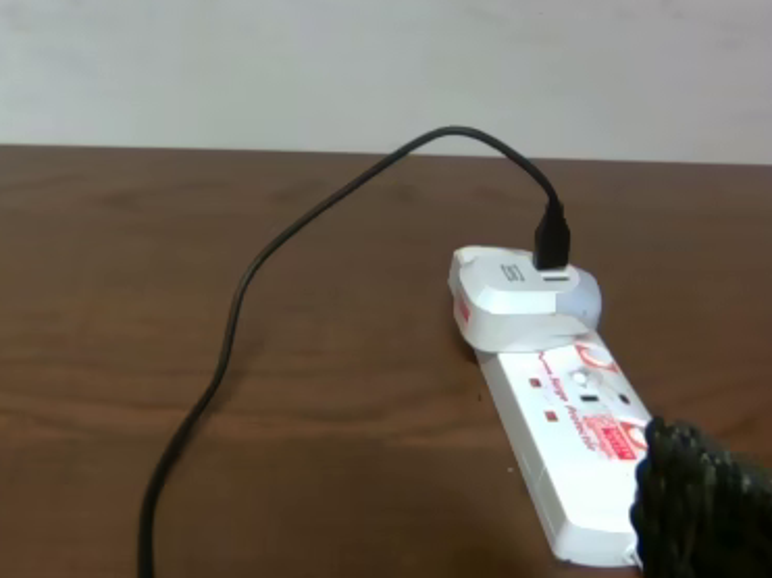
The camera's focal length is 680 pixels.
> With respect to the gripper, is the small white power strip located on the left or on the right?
right
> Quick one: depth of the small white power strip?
301 mm
